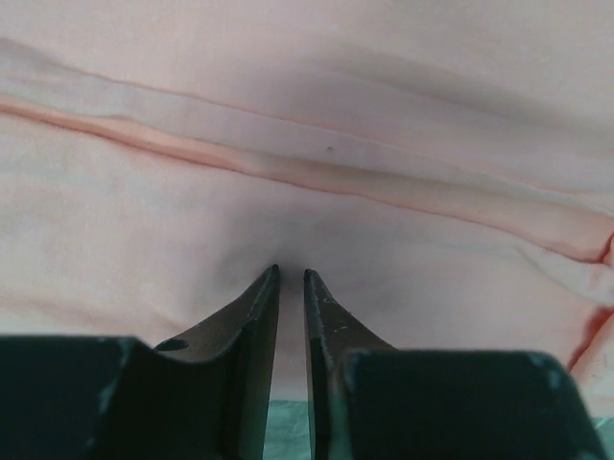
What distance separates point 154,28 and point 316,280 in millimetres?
95

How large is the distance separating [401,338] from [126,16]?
6.33 inches

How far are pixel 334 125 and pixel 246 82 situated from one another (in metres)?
0.033

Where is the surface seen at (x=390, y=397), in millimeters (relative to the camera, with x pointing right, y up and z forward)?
(7, -14, 31)

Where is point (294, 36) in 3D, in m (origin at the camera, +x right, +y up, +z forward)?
(-0.004, 0.063, 0.121)

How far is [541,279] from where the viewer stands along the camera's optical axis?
0.173 m

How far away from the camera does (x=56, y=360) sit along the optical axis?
3.3cm

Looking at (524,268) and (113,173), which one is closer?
(113,173)

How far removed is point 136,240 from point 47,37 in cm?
6.7

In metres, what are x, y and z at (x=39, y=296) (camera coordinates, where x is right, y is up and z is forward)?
(-0.097, -0.023, 0.136)

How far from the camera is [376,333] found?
0.550 ft

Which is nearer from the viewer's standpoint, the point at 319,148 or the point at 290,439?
the point at 319,148

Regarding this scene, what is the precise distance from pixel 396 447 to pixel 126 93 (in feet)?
0.418

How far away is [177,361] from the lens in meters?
0.042

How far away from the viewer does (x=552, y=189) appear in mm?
156

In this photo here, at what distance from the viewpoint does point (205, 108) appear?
0.407 ft

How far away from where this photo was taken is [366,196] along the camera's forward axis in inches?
5.73

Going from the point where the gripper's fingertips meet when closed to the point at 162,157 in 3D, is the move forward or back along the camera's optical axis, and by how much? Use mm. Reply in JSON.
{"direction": "back", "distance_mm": 21}

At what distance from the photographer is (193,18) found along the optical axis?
4.52 inches

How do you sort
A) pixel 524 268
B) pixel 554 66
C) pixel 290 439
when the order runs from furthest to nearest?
pixel 290 439 → pixel 524 268 → pixel 554 66

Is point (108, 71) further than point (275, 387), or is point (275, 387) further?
point (275, 387)

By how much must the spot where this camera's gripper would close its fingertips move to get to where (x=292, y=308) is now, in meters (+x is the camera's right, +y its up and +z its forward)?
(0.000, -0.014, 0.008)

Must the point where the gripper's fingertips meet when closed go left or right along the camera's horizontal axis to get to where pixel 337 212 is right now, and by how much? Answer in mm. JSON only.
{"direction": "right", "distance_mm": 18}

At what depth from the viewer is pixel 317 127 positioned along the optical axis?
132 mm

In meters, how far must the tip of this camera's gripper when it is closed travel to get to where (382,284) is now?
0.040

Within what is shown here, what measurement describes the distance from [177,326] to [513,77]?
0.521ft

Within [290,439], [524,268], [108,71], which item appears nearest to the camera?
[108,71]
